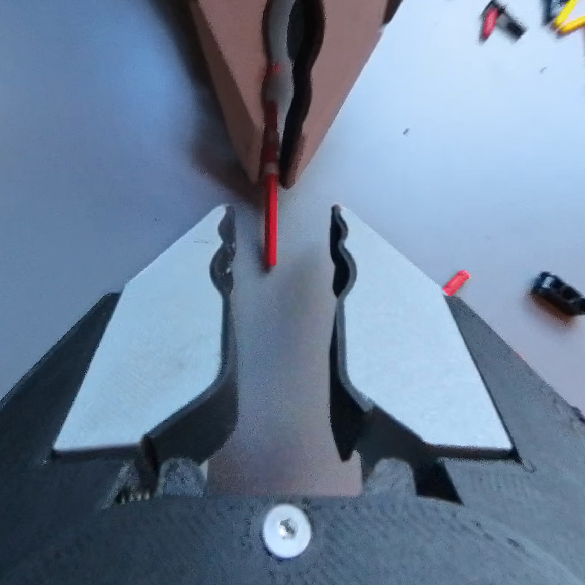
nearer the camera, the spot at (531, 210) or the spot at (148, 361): the spot at (148, 361)
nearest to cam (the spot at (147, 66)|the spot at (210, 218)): the spot at (210, 218)
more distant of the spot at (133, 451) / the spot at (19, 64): the spot at (19, 64)
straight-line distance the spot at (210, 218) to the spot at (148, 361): 5.6 centimetres
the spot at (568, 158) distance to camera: 19.2 centimetres
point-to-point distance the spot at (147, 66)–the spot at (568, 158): 19.9 centimetres
